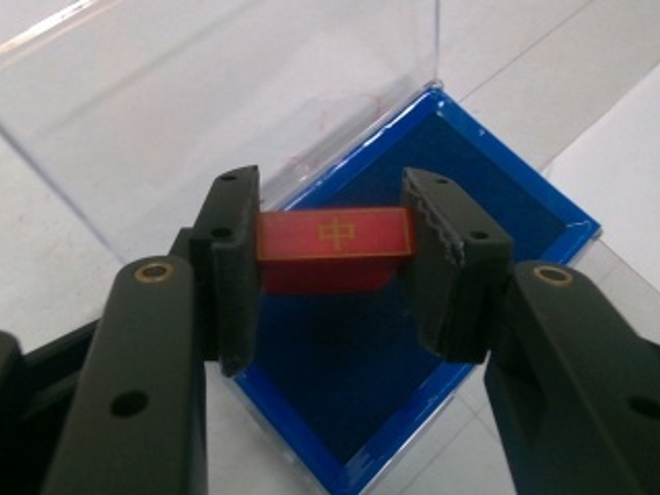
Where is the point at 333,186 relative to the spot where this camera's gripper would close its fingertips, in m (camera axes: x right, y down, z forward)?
(0.004, -0.017, 0.054)

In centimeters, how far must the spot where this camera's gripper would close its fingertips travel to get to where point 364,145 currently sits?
7.0

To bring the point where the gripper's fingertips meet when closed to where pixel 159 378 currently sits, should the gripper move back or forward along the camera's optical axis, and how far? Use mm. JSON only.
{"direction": "back", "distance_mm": 53}

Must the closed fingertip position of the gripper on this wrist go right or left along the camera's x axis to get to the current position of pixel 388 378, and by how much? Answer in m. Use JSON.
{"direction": "right", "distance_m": 0.021}

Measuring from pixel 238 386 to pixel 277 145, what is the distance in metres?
0.10

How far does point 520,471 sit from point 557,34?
21.7 centimetres

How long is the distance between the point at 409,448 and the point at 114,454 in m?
0.12

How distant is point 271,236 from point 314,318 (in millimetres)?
55

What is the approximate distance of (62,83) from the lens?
183mm

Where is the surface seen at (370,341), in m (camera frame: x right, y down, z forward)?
(0.013, 0.030, 0.147)

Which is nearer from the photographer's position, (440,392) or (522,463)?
(522,463)

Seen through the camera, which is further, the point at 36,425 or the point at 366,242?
the point at 366,242

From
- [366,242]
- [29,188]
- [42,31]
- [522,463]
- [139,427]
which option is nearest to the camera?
[139,427]

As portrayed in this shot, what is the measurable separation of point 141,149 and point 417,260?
130 mm

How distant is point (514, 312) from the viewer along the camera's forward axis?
0.252ft

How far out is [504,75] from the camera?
0.21 metres

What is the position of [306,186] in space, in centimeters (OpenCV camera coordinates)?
(-0.9, -2.2, 15.8)

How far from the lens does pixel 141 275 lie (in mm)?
75

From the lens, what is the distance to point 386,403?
14.0 centimetres

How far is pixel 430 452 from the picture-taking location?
0.15 metres

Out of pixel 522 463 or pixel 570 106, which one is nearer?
pixel 522 463

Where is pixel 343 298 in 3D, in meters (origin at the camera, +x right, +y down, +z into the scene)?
(0.004, 0.017, 0.151)

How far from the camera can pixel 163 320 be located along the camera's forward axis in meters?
0.06

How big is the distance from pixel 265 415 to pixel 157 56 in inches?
6.23

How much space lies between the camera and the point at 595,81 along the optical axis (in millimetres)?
213

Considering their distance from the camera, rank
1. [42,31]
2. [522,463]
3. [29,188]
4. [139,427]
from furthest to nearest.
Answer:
1. [42,31]
2. [29,188]
3. [522,463]
4. [139,427]

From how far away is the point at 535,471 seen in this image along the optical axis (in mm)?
69
